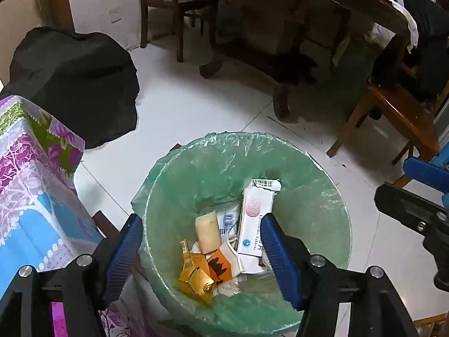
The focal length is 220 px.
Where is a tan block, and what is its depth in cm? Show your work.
Location: (208, 231)
Endpoints: (204, 214), (211, 252)
Apparent size = sqrt((211 - 204)^2 + (252 - 214)^2) = 39 px
Physical size: about 5.5 cm
Depth = focal length * physical size / apparent size = 220 * 5.5 / 39 = 31.0 cm
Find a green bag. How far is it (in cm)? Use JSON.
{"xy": [320, 188], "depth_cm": 25.5}
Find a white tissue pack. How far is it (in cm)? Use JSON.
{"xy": [254, 220], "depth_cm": 29.8}
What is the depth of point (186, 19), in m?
1.705
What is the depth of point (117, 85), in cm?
102.7
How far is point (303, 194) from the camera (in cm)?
27.7
